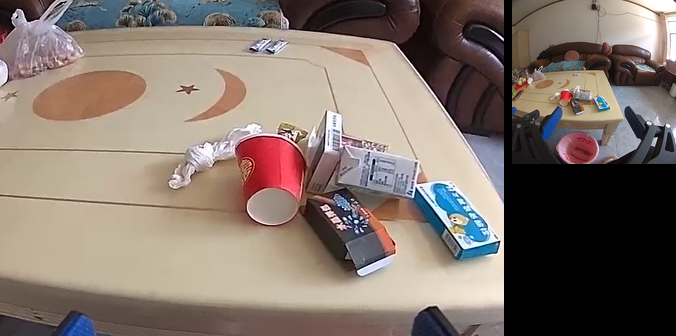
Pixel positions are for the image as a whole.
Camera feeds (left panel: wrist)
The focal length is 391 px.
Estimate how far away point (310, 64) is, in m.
0.743
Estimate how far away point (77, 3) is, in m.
1.305
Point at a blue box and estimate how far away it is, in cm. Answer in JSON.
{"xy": [456, 220], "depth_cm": 39.2}
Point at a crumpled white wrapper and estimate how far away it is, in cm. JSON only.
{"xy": [208, 160], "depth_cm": 44.9}
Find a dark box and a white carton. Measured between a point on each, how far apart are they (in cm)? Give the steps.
Dark box: at (348, 229), depth ≈ 36.5 cm
White carton: at (377, 172), depth ≈ 38.9 cm
Offset across the image ≈ 6.8 cm
Depth offset = 38.9 − 36.5 = 2.4 cm
Total distance = √(offset across the image² + depth offset²) = √(6.8² + 2.4²) = 7.2 cm
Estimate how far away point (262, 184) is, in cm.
37.5
